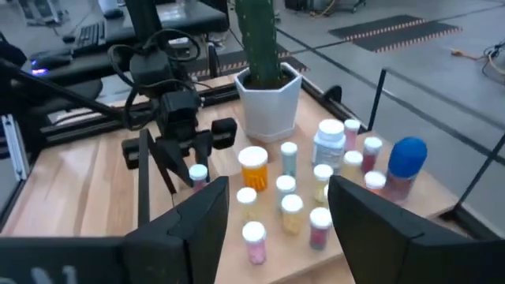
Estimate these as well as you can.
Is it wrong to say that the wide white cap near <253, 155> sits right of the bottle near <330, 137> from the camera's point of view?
yes

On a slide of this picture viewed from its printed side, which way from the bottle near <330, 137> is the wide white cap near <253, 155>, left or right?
left

